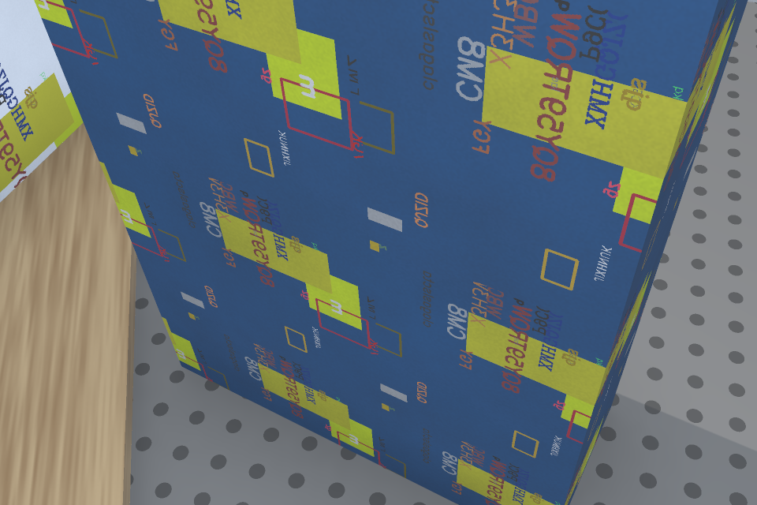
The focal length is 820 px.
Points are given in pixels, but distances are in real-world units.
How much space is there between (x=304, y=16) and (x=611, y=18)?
0.059m

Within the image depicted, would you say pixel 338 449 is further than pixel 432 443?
Yes

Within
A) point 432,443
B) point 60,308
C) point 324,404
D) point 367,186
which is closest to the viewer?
point 367,186

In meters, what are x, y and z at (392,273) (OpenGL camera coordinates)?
(0.003, -0.005, -0.201)

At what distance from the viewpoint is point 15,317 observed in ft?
1.072

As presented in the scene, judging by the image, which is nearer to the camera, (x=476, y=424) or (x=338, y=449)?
(x=476, y=424)

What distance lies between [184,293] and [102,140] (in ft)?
0.207

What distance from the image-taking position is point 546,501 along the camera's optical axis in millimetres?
243

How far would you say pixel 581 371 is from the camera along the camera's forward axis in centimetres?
19.0

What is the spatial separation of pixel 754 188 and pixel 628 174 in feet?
0.843

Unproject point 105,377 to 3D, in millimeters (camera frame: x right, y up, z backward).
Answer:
(-102, -46, -306)

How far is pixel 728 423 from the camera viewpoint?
293mm

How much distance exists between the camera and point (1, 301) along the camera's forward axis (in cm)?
33.2

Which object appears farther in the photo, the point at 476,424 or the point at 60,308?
the point at 60,308

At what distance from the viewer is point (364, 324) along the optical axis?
0.225 metres

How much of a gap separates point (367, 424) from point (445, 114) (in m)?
0.141

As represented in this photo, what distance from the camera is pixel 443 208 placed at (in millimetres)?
174

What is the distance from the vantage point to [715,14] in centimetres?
11.8

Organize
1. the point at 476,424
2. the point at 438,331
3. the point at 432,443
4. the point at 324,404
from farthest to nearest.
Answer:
1. the point at 324,404
2. the point at 432,443
3. the point at 476,424
4. the point at 438,331

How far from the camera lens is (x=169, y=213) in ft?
0.777

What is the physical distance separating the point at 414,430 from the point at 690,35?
0.164 metres

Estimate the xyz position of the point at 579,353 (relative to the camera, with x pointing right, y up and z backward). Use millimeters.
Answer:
(45, -23, -185)

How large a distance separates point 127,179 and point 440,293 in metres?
0.100
